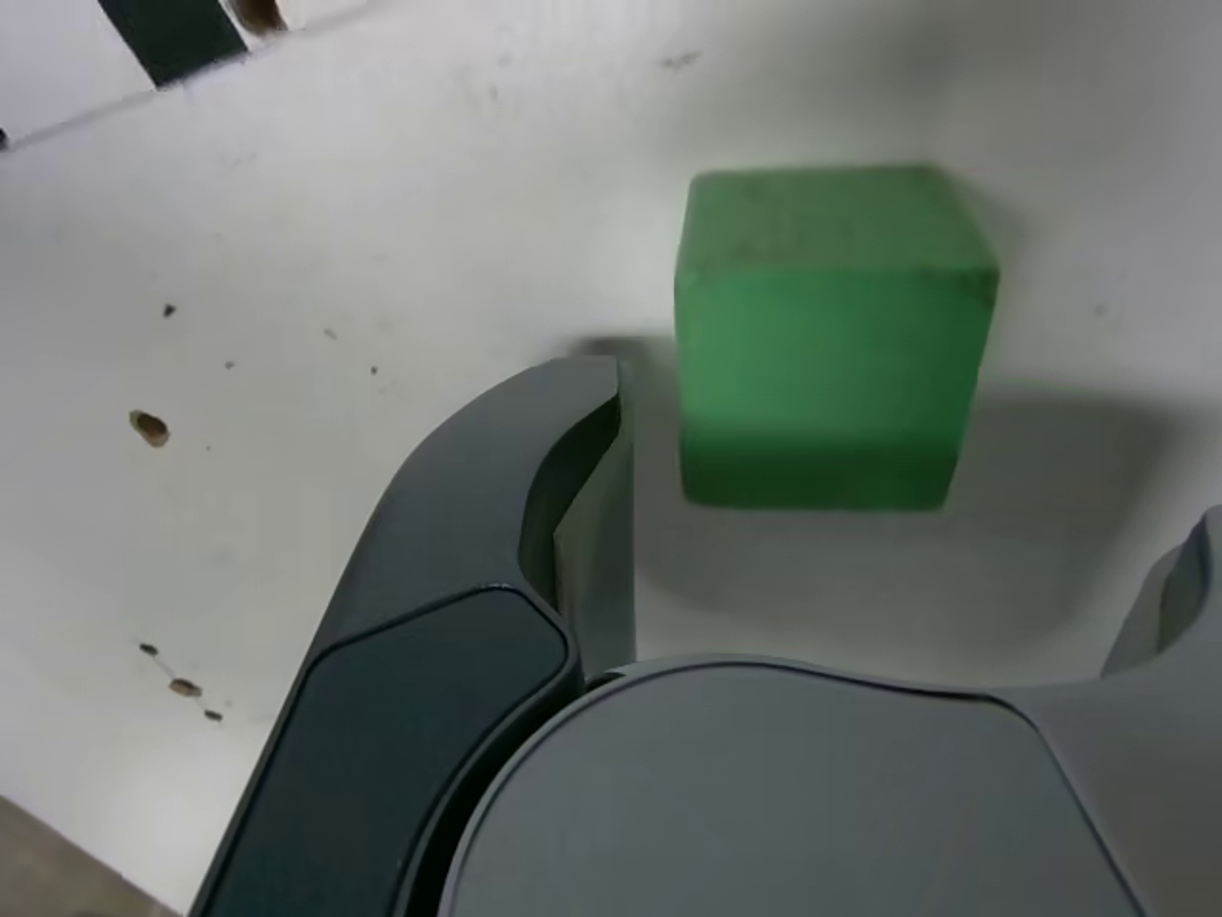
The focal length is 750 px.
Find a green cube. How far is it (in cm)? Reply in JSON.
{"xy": [837, 287], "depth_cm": 8.9}
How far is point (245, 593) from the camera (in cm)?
20.0
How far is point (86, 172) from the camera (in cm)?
13.2
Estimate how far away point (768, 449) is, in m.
0.103
